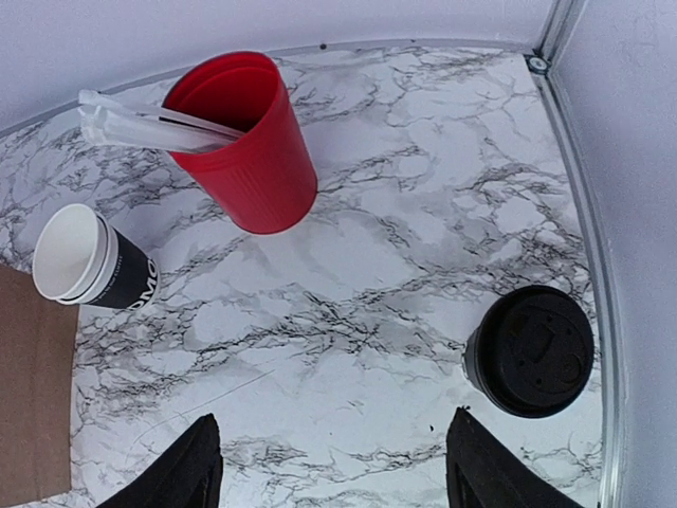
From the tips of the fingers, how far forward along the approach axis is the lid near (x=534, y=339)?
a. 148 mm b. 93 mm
b. 93 mm
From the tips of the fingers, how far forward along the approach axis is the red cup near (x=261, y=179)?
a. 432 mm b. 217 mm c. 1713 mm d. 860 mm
b. 217 mm
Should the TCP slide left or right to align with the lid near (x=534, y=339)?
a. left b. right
b. right
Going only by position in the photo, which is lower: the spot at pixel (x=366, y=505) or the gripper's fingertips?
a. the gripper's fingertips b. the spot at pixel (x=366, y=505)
b. the spot at pixel (x=366, y=505)
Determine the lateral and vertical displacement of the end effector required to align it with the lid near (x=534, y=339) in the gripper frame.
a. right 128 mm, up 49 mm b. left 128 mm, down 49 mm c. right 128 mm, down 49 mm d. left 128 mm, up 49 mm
c. right 128 mm, down 49 mm
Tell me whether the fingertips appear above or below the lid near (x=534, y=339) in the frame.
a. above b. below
b. below
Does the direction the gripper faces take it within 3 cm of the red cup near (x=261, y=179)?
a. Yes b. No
b. No
